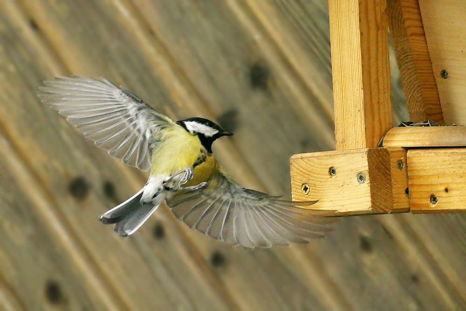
- Please give distance of the spot at pixel x=182, y=95 from the great tit at x=178, y=168. Give it in meters. Roughly is fine. Just the number.
= 0.15
- distance from the spot at pixel x=248, y=127 to the spot at pixel x=233, y=38 in meters? Roughly is fine. Just the number.
= 0.08
- Quick one: depth of the great tit in meters? Roughly is fine. Just the number.
= 0.62
- Tell me how far into the scene the spot at pixel x=182, y=95 sits, measured from the camera. Give it in meters. Roughly is fine. Just the number.
= 0.76
